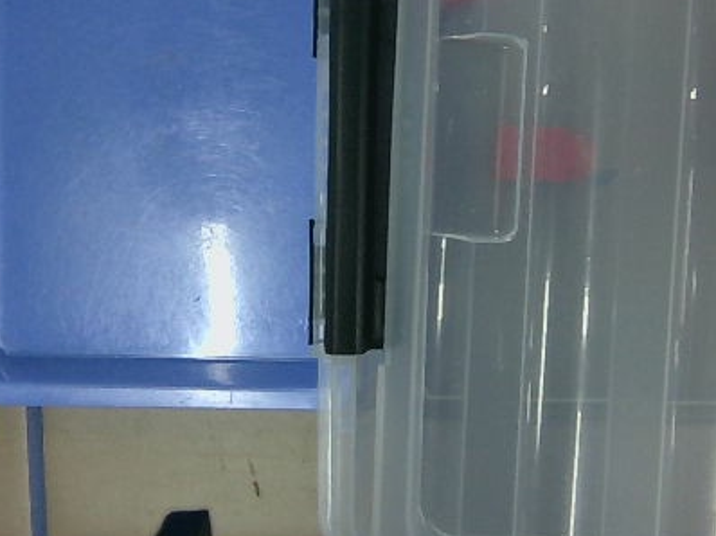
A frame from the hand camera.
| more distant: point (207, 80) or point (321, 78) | point (207, 80) |
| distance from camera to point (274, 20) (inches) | 19.6 |
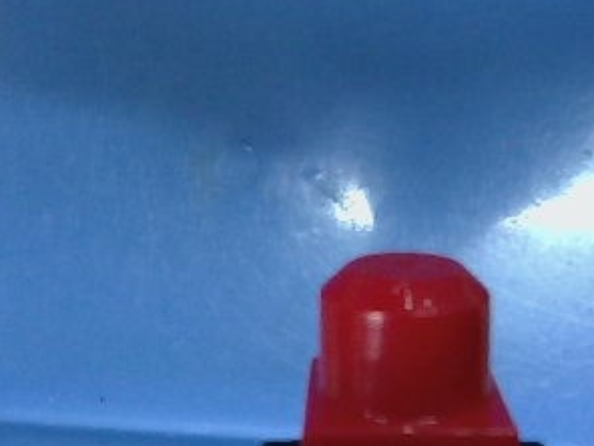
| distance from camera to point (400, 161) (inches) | 13.8 |
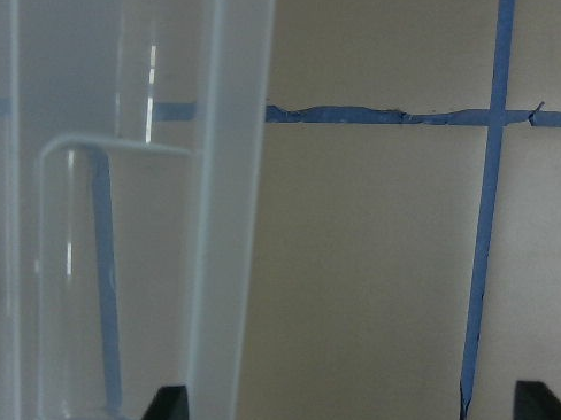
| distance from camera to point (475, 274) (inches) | 13.8 |
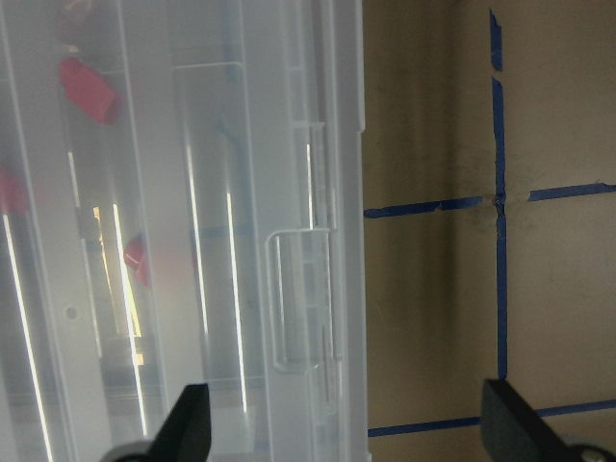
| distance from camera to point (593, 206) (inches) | 17.2 |
